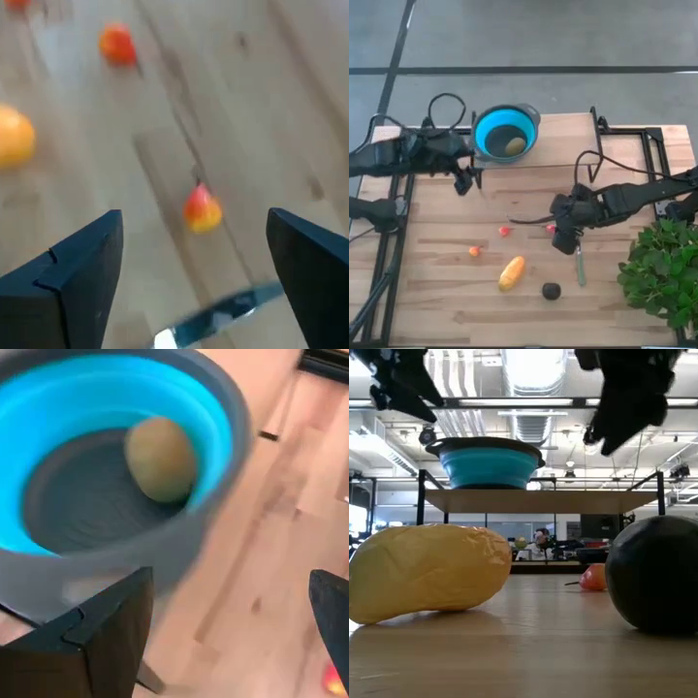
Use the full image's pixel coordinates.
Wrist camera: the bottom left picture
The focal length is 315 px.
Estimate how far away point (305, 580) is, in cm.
38.3
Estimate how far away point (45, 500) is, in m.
0.246
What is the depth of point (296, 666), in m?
0.332
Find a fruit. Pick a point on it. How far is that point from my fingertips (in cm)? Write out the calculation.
Where the fingertips would meet: at (233, 581), depth ≈ 11.0 cm
Fruit: at (160, 458), depth ≈ 21.9 cm
Ahead = object depth - fingertip depth = 21.9 - 11.0 = 10.9 cm
Right of the fingertips ≈ -4.1 cm
Down from the fingertips ≈ -6.7 cm
Distance = sqrt(ahead^2 + right^2 + down^2) = sqrt(10.9^2 + (-4.1)^2 + (-6.7)^2) = 13.4 cm
